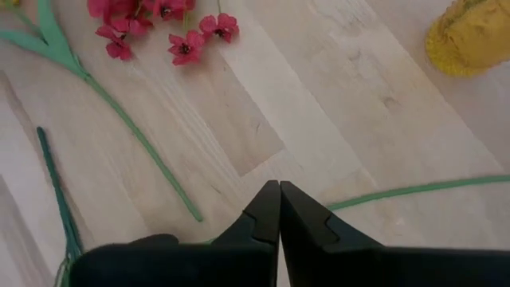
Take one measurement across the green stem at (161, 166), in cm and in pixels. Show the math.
Actual size ≈ 17.6 cm
Endpoints: (88, 75), (203, 218)
Apparent size = √((203 - 88)² + (218 - 75)²) = 184 px
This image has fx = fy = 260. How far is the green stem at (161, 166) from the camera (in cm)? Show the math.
Depth = focal length · actual size / apparent size = 260 · 17.6 / 184 = 24.9 cm
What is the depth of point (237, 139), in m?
0.232
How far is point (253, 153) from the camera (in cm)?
23.0
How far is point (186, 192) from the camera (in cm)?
22.9
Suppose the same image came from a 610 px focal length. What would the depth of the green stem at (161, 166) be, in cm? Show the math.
Depth = focal length · actual size / apparent size = 610 · 17.6 / 184 = 58.3 cm
